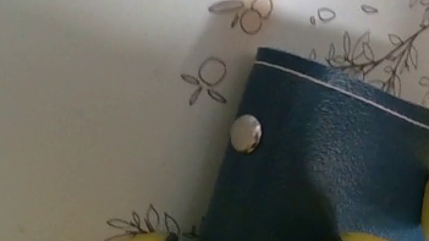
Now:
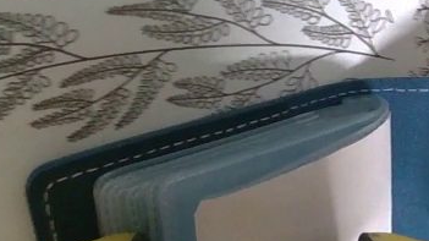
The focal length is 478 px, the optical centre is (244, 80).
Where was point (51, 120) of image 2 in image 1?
out of view
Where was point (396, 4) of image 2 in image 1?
out of view
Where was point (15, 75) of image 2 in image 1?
out of view
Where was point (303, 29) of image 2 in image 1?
out of view
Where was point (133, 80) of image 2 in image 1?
out of view
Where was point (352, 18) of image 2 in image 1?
out of view
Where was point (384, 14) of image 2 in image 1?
out of view
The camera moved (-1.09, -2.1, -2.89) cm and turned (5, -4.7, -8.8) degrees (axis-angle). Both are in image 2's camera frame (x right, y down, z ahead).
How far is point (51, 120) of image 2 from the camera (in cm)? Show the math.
Same point in image 1: out of view, so can't triangulate
Depth by eye ≈ 9.0 cm
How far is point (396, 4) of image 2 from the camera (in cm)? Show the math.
Same point in image 1: out of view, so can't triangulate
Depth by eye ≈ 12.5 cm
